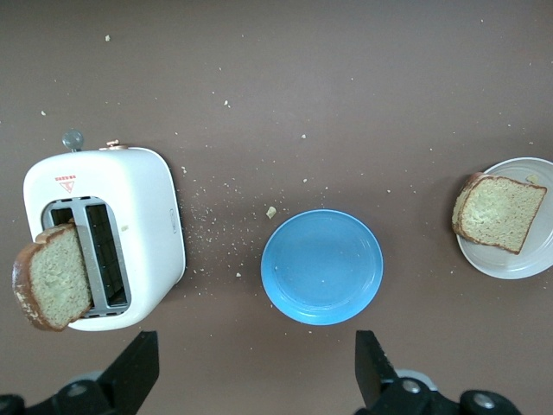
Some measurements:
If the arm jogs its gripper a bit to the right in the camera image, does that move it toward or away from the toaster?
away from
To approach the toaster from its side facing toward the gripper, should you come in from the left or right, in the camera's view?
right
